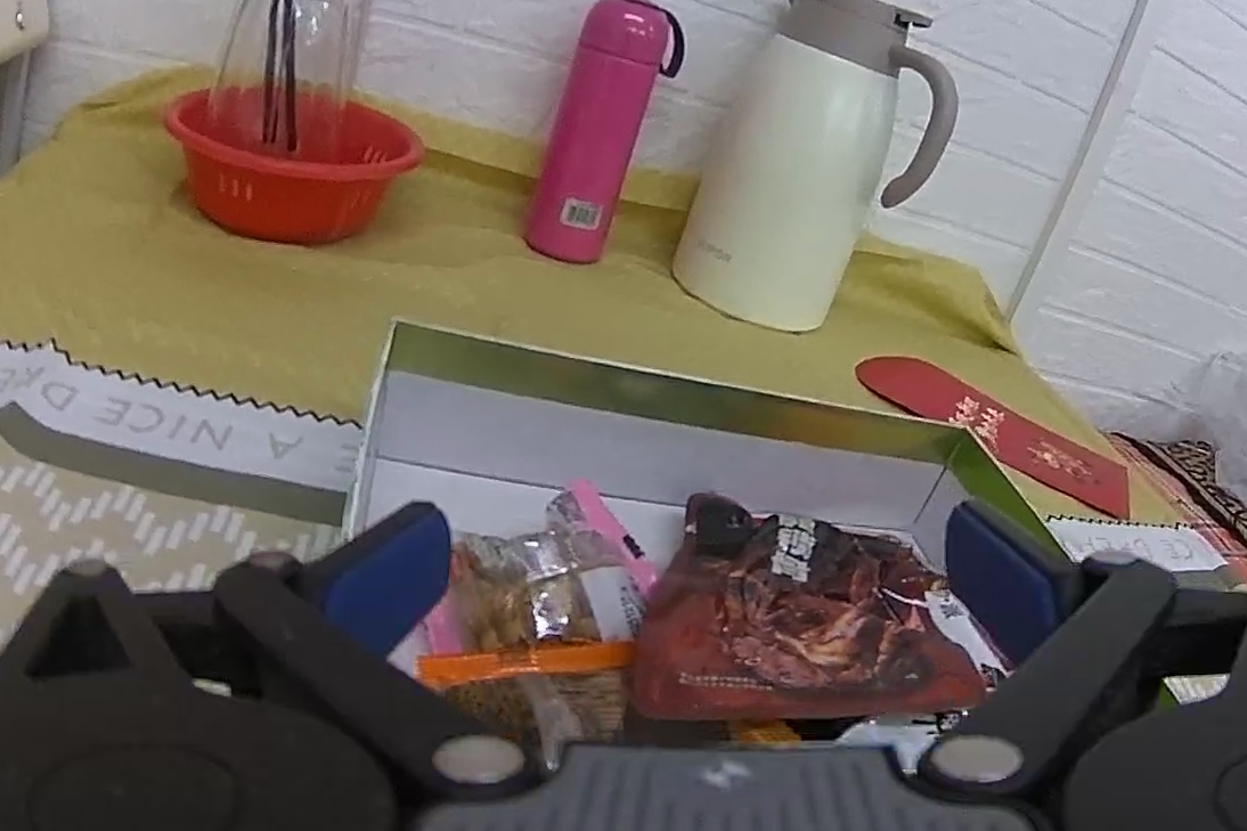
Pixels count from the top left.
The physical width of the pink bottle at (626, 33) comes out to 0.063 m.
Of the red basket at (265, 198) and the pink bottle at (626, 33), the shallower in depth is the red basket.
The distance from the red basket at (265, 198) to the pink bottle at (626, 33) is 0.275 m.
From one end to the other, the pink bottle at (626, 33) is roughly 0.203 m.
